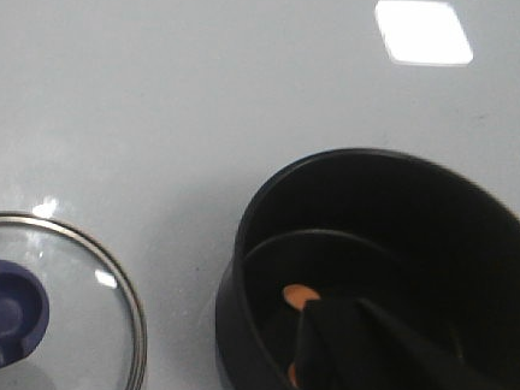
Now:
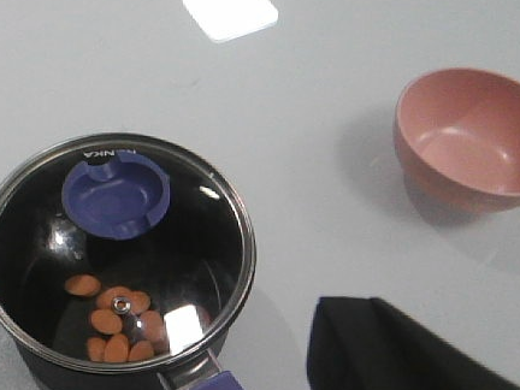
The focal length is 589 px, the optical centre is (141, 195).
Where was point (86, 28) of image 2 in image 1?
[367, 4]
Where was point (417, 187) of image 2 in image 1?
out of view
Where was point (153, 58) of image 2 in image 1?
[437, 66]
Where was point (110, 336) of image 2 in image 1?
hidden
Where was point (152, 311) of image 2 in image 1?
hidden
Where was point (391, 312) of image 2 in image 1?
on the gripper
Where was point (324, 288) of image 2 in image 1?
out of view
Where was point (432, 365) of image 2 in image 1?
on the gripper
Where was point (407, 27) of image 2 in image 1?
out of view
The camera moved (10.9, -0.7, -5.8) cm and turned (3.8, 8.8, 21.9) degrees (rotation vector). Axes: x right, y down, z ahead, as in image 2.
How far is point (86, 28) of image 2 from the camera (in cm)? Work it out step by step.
Match in image 1: (367, 4)
Lens distortion: small
Without the rotation = (367, 4) rotated by (-3.8, -8.8, -21.9) degrees = (193, 2)
Disparity in x = 193 - 86 = 107 px
Pixels from centre = 193 - 141 = 52 px
Depth = (focal length * move right - pixels from centre * move ahead) / disparity = (589 * 10.9 - 52 * (-5.8)) / 107 = (6420.1 - (-301.6)) / 107 = 6721.7 / 107 = 62.8 cm
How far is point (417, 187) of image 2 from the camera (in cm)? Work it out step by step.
Match in image 1: out of view, so can't triangulate
Depth: about 50.8 cm
